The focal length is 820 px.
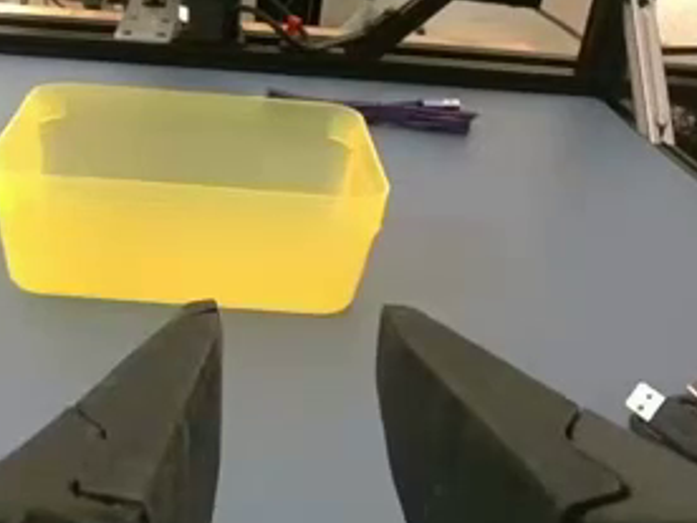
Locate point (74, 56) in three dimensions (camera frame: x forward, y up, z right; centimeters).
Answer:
(71.0, 18.7, -25.1)

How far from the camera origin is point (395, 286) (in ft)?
1.509

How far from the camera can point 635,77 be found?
2.448 ft

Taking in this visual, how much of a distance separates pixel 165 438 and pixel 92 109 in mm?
432

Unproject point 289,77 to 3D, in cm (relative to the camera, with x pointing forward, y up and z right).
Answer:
(75.2, 17.2, -5.7)

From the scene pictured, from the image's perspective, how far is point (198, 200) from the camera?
0.376 m

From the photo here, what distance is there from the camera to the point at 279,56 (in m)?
0.745

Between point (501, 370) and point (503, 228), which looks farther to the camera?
point (503, 228)

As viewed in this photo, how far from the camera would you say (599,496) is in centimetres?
6.4

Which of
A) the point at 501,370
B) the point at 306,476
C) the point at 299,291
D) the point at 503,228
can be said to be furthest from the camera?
the point at 503,228

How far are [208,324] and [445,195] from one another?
48.5 cm

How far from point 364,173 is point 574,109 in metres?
0.405

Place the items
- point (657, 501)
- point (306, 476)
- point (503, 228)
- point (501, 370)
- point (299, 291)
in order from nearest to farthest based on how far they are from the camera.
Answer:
point (657, 501)
point (501, 370)
point (306, 476)
point (299, 291)
point (503, 228)

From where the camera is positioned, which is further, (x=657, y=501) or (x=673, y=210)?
(x=673, y=210)

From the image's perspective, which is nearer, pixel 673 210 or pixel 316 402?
pixel 316 402

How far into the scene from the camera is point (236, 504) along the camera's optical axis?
314 mm

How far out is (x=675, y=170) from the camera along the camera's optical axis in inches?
26.82

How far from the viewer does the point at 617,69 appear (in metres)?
0.794

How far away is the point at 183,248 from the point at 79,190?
0.189ft

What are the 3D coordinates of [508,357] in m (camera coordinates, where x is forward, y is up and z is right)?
(0.420, -0.046, 0.076)

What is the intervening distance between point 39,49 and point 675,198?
1.775ft

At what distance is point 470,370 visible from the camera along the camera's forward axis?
8.8 cm

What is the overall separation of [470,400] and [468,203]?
49.3cm
